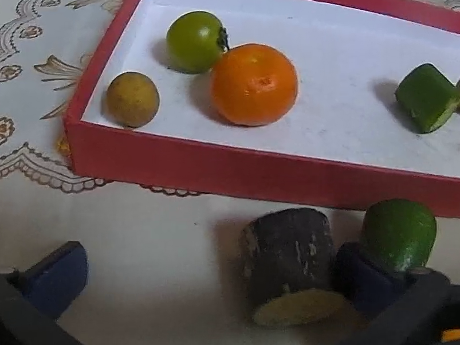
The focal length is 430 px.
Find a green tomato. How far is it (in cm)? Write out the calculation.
Position in the image: (196, 38)
Opposite edges: (170, 57), (223, 26)
Apparent size = √((223 - 170)² + (57 - 26)²) = 61 px
True size ≈ 3.5 cm
Distance from the camera = focal length × true size / apparent size = 430 × 3.5 / 61 = 24.7 cm
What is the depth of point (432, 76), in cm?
22.7
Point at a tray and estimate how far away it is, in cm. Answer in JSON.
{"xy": [346, 149], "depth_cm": 21.8}
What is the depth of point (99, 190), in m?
0.185
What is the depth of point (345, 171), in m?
0.166
